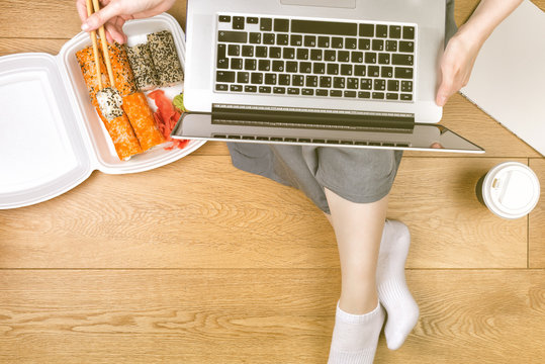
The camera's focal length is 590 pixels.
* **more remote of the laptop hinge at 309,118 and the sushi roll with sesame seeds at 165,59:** The sushi roll with sesame seeds
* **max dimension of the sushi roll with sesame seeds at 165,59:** 3 in
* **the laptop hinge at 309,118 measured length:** 10 in
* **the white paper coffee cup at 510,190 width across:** 4 in
